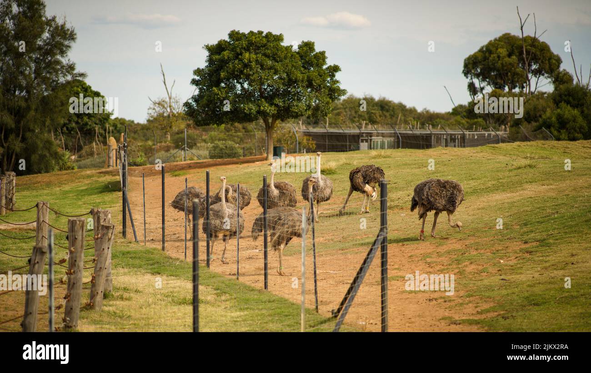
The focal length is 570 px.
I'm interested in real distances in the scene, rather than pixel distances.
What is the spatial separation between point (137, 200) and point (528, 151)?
2212 cm

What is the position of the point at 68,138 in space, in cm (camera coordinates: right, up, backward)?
(-2221, 467, -5597)

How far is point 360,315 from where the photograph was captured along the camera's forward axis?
963 cm

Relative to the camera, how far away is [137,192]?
2905 centimetres

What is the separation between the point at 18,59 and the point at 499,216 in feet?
113

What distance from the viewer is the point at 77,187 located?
32812mm

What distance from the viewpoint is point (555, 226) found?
13812 mm

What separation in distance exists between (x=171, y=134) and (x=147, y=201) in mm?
36330

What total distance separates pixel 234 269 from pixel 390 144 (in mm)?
35380

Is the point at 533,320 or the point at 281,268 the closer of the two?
the point at 533,320

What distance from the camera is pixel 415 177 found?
23.9 meters

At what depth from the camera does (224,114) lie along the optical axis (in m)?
36.1

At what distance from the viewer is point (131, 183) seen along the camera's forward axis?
104 ft

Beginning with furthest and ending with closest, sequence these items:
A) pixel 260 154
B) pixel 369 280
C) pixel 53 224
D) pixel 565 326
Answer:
pixel 260 154, pixel 53 224, pixel 369 280, pixel 565 326

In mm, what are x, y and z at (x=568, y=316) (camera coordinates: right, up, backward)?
(4014, -1918, -8414)

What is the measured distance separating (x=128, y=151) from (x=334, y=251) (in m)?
37.2

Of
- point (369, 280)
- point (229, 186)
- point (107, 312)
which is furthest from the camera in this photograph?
point (229, 186)

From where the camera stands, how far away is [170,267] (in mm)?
14016

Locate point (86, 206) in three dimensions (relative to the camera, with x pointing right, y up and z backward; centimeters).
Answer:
(-954, -93, -2608)

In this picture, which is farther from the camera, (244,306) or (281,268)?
(281,268)

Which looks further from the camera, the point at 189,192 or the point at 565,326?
the point at 189,192

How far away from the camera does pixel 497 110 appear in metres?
66.9

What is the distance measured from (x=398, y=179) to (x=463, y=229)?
28.6 feet
